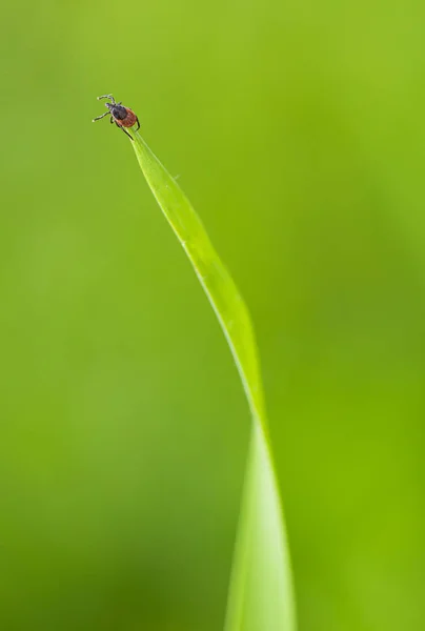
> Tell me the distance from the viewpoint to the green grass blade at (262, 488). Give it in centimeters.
Its depth is about 9.5 centimeters.
